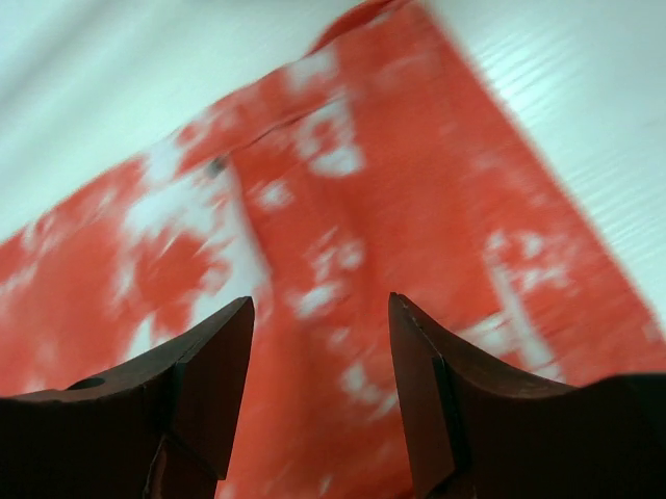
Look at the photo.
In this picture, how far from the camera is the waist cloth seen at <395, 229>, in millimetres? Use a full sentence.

From where the picture was taken, the waist cloth seen at <395, 229> is about 182 millimetres away.

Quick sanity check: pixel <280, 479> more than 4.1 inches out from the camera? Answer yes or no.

Yes

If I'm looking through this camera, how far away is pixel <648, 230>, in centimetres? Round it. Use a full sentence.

The range from the camera to pixel <648, 230> is 16 centimetres.

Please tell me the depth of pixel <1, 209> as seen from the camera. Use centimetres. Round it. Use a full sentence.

Along the camera's viewing axis, pixel <1, 209> is 26 centimetres out.

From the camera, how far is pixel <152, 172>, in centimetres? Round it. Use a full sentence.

Pixel <152, 172> is at a depth of 23 centimetres.

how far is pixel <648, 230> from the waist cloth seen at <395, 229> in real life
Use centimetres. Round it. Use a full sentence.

The distance of the waist cloth seen at <395, 229> from pixel <648, 230> is about 10 centimetres.

